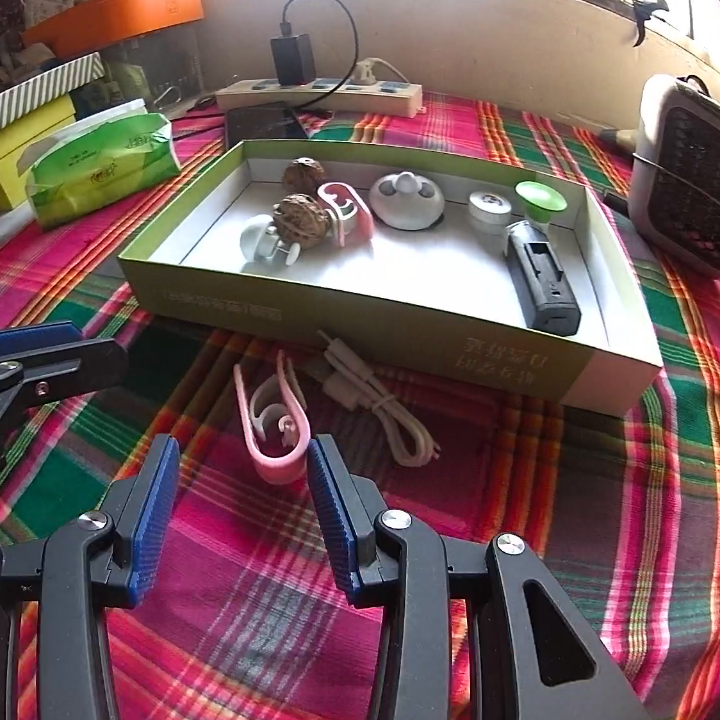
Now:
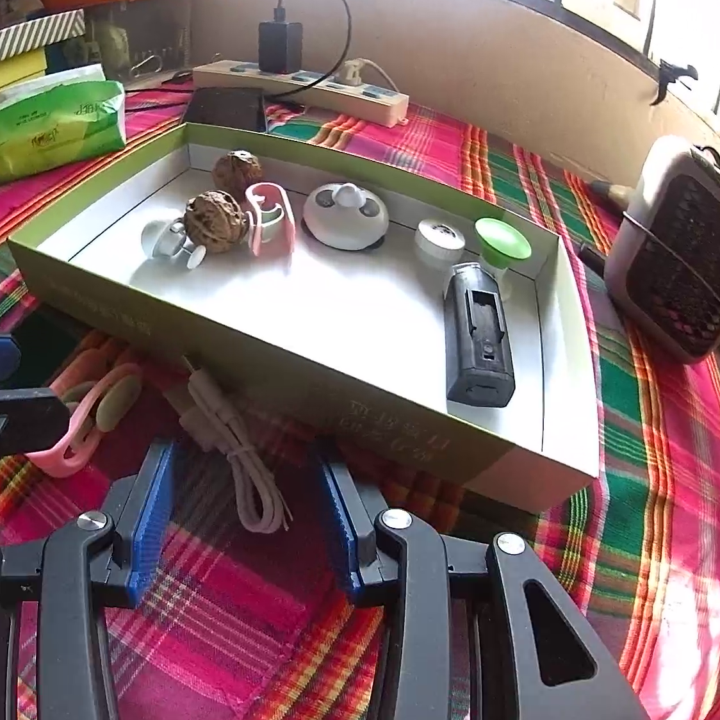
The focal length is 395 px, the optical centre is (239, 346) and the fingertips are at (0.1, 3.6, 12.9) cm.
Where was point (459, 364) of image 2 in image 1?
[533, 303]
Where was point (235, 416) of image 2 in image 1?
[373, 373]
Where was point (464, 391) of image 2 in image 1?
[543, 324]
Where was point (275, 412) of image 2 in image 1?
[399, 368]
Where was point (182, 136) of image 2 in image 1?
[242, 152]
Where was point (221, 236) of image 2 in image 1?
[311, 232]
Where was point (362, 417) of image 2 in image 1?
[477, 352]
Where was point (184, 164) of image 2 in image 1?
[247, 179]
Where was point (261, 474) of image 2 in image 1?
[407, 416]
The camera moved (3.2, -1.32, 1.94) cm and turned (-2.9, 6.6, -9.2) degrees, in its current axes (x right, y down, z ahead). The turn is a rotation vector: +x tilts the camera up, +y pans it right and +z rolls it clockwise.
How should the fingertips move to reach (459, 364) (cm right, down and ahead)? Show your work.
Match in image 1: (533, 303)
Lens distortion: significant, but it mostly cancels in the depth
Without the rotation = (533, 303) rotated by (2.9, -6.6, 9.2) degrees = (473, 328)
Disparity in y = 328 - 364 = -36 px
Pixels from centre = 328 - 346 = -18 px
Depth = (focal length * move down - pixels from centre * move ahead) / disparity = (395 * (-1.32) - (-18) * 1.94) / (-36) = (-521.4 - (-34.92)) / (-36) = -486.48 / (-36) = 13.5 cm
Right of the camera ~ 8.5 cm
Down from the camera ~ 0.7 cm
Offset = (right, down, depth) - fingertips = (8.5, 0.7, 13.5) - (0.1, 3.6, 12.9) = (8.4, -2.9, 0.6) cm
Between the fingers? no
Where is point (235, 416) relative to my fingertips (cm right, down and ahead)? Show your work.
Match in image 1: (373, 373)
Lens distortion: small
Without the rotation = (373, 373) rotated by (2.9, -6.6, 9.2) degrees = (320, 369)
Disparity in x = 320 - 235 = 85 px
Pixels from centre = 320 - 239 = 81 px
Depth = (focal length * move right - pixels from centre * move ahead) / disparity = (395 * 3.2 - 81 * 1.94) / 85 = (1264 - 157.14) / 85 = 1106.86 / 85 = 13.0 cm
Right of the camera = (x - centre x) * depth / focal length = (235 - 239) * 13.0 / 395 = -0.1 cm
Down from the camera = (y - centre y) * depth / focal length = (416 - 346) * 13.0 / 395 = 2.3 cm
Offset = (right, down, depth) - fingertips = (-0.1, 2.3, 13.0) - (0.1, 3.6, 12.9) = (-0.2, -1.3, 0.1) cm
Between the fingers? maybe
